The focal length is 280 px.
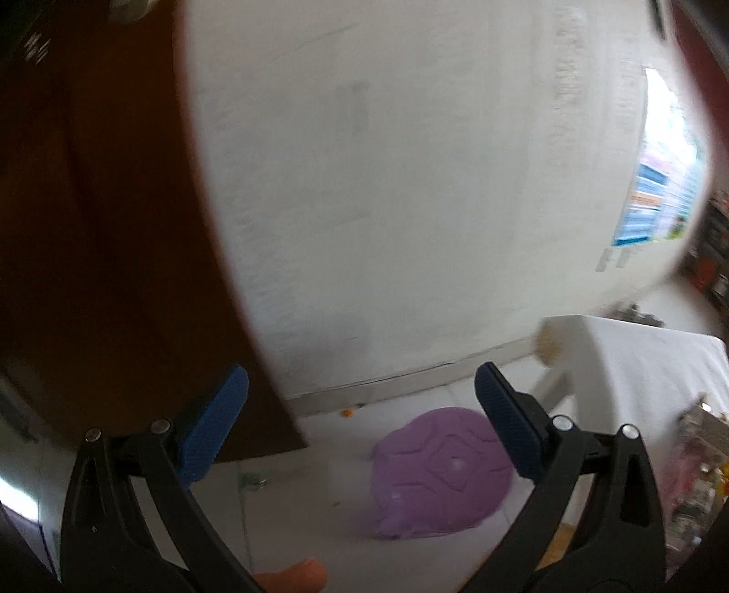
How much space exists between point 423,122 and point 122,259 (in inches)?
15.12

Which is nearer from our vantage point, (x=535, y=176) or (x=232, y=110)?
(x=232, y=110)

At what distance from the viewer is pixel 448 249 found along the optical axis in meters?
0.453

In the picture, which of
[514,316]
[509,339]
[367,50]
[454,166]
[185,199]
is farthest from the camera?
[509,339]

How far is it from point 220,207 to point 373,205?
207 mm

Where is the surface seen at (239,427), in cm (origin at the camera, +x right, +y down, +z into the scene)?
(-23.6, 26.7, 45.1)

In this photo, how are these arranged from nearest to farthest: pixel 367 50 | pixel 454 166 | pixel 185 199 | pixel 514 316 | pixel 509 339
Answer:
pixel 185 199 → pixel 367 50 → pixel 454 166 → pixel 514 316 → pixel 509 339

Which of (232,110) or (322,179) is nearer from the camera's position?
(232,110)

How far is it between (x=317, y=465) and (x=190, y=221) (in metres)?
0.594

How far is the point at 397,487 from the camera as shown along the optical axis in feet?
1.195

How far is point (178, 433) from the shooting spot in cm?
6.2

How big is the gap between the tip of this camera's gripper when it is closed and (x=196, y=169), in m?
0.208

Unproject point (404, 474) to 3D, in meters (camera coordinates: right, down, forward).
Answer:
(0.067, 0.302, 0.378)

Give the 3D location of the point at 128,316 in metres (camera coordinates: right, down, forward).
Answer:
(-0.271, 0.033, 0.239)

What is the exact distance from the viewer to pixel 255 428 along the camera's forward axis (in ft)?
1.526

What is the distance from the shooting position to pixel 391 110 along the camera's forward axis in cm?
29.4

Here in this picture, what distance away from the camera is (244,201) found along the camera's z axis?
12.82 inches

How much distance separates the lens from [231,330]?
305 mm

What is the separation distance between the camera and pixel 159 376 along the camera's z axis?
30.8 centimetres

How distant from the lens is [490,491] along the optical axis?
0.326 m

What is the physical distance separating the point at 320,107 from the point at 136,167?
21.1 cm

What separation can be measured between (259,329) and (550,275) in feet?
2.173

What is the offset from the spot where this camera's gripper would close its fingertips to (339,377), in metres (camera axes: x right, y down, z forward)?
(-0.055, 0.171, 0.486)

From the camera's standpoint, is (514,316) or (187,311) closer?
(187,311)

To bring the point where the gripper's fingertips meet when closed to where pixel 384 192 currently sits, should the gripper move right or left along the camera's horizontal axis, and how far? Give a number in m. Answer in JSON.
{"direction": "right", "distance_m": 0.029}

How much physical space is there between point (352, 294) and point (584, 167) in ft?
1.777

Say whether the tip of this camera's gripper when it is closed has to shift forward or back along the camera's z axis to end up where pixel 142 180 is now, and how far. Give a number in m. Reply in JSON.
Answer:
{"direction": "forward", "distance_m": 0.043}
